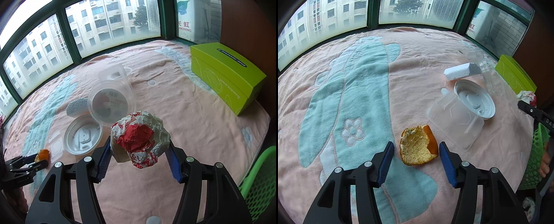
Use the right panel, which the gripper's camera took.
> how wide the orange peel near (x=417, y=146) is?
Approx. 4.3 cm.
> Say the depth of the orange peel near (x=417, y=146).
Approx. 11.7 cm.
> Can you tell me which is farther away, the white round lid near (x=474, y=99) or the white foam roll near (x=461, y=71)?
The white round lid.
